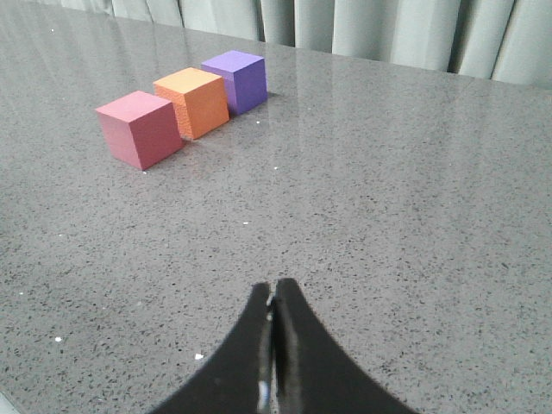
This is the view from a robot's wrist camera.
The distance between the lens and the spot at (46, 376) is 278 mm.
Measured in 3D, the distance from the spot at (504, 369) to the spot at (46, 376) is 289 mm.
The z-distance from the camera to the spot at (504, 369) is 262 mm.
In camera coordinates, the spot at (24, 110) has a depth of 617 mm.
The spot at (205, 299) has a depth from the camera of 320 mm.
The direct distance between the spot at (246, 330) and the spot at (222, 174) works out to 373 mm.
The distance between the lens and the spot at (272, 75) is 667 mm.
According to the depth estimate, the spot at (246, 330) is 87 mm from the camera.
